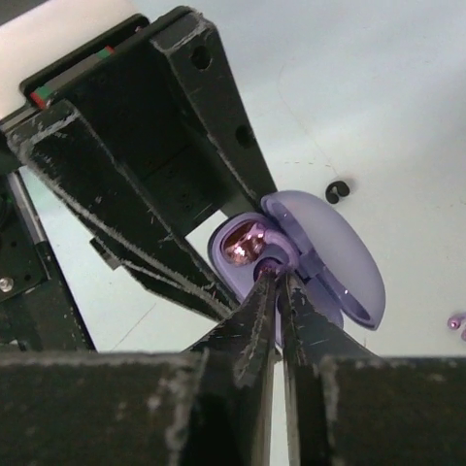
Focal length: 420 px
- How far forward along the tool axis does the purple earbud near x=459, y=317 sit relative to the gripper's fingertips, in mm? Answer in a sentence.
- The forward distance from the fingertips along the tool axis to the purple earbud near x=459, y=317 is 125 millimetres.
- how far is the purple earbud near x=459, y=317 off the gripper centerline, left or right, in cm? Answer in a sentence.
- The left/right gap between the gripper fingers and the purple earbud near x=459, y=317 measures 18.7 centimetres right.
